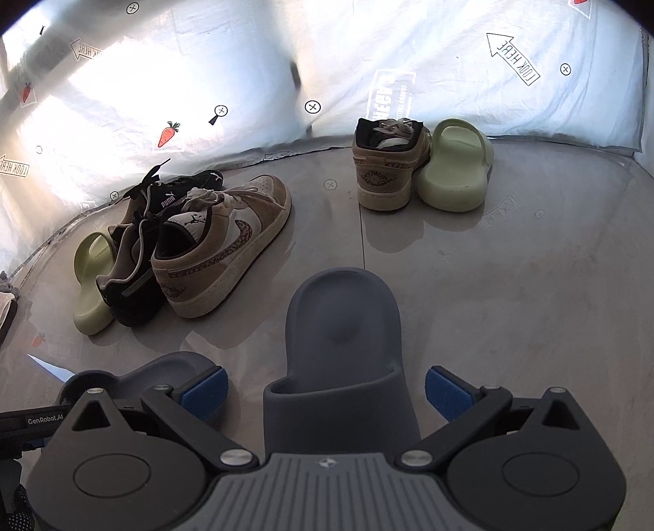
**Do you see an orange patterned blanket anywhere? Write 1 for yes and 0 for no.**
0

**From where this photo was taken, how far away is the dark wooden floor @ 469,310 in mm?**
No dark wooden floor in view.

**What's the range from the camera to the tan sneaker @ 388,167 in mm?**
Approximately 348mm.

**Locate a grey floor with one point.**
511,306

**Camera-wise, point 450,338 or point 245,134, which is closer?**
Point 450,338.

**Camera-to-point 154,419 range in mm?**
Approximately 73mm.

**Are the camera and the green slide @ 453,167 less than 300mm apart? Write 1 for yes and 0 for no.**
0

